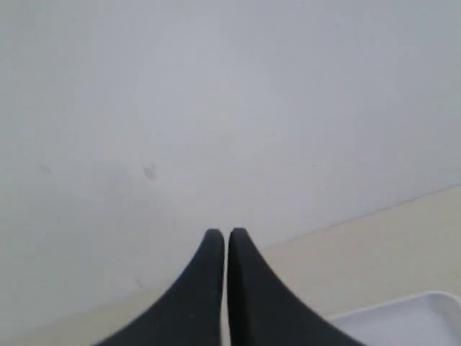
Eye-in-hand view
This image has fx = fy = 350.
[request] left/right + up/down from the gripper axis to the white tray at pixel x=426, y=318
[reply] Right: 22.3 cm / down: 23.7 cm.
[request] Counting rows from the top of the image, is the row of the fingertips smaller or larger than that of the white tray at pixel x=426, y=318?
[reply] Smaller.
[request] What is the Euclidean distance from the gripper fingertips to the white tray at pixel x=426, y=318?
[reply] 38.6 cm.
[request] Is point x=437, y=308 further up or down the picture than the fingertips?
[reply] Down.
